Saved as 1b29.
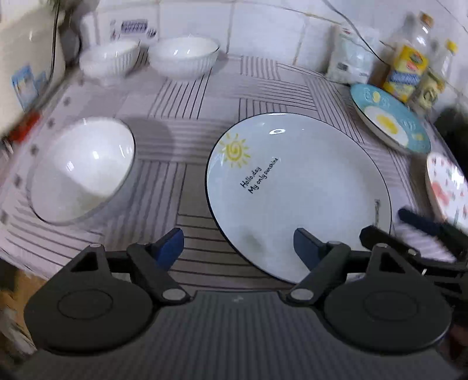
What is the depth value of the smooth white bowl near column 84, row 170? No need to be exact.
202 millimetres
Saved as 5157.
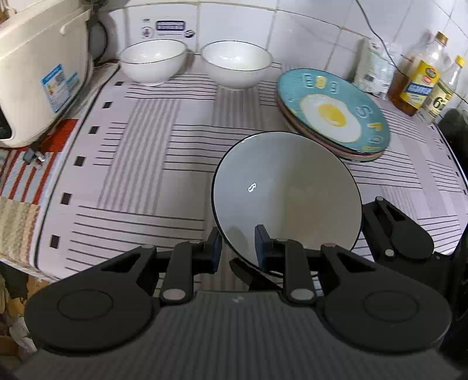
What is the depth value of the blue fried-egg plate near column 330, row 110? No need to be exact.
322 millimetres
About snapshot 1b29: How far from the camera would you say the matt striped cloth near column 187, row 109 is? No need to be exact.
298 millimetres
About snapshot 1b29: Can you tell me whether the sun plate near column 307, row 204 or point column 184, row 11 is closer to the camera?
the sun plate near column 307, row 204
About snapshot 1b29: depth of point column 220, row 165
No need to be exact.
218 millimetres
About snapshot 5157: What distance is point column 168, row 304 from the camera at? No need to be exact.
57 millimetres
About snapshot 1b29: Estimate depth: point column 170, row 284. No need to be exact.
66 millimetres
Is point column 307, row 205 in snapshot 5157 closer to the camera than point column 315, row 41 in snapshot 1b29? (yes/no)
yes
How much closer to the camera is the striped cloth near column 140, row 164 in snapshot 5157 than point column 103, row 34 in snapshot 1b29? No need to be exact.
92 millimetres
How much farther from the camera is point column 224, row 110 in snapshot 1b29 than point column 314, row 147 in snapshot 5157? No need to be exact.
134 millimetres
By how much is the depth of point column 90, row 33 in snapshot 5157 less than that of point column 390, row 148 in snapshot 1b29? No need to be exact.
90 millimetres
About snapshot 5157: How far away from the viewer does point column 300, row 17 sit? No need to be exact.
340 millimetres
